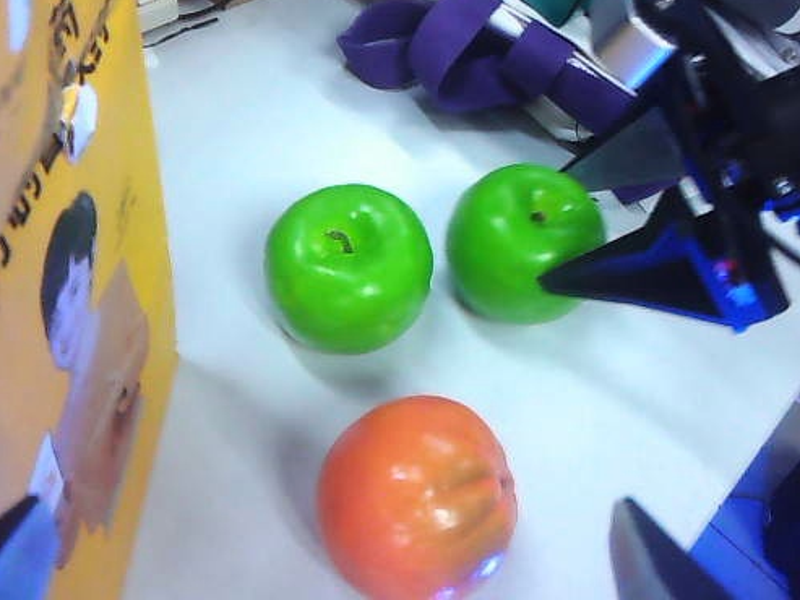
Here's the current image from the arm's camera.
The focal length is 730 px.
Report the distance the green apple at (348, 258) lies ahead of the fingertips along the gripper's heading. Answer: The along-axis distance from the fingertips to the green apple at (348, 258) works out to 0.207 m.
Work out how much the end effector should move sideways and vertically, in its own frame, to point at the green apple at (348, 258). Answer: The alignment correction needed for the green apple at (348, 258) in the gripper's frame is 0.016 m to the left and 0.094 m down.
